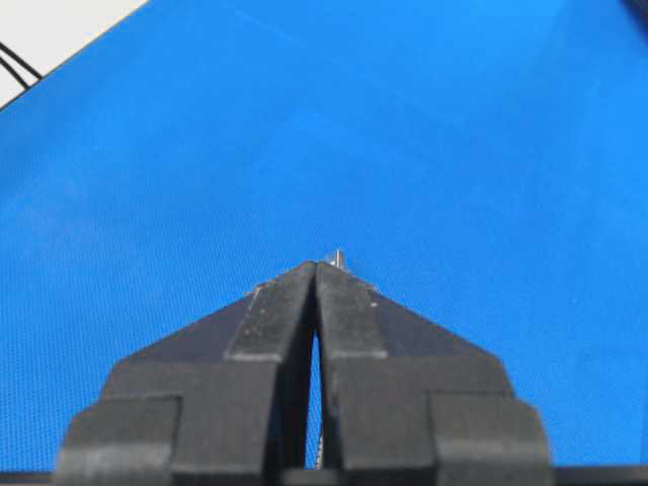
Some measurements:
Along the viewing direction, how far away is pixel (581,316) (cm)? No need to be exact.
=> 30
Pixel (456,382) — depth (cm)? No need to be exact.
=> 9
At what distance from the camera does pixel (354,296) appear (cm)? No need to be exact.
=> 12
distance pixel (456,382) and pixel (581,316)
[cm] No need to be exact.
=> 23
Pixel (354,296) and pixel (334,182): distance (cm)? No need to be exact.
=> 20
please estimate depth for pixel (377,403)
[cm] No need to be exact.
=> 8
